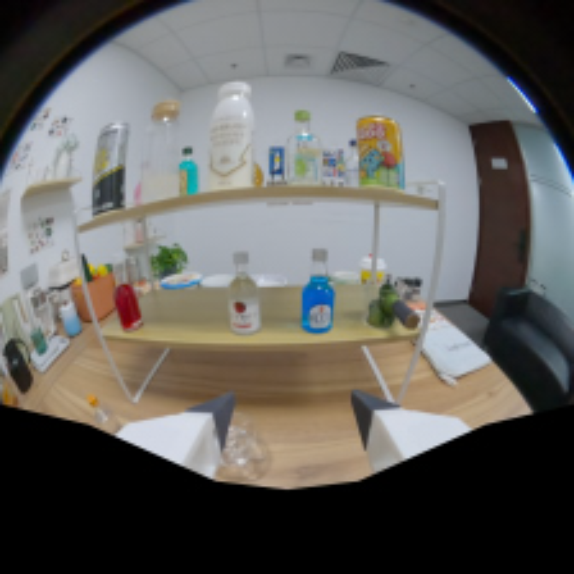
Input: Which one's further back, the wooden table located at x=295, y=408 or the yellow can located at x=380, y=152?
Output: wooden table
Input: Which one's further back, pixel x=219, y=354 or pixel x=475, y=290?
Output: pixel x=475, y=290
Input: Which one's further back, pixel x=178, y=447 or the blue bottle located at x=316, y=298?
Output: blue bottle located at x=316, y=298
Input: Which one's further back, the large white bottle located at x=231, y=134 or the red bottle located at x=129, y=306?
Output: red bottle
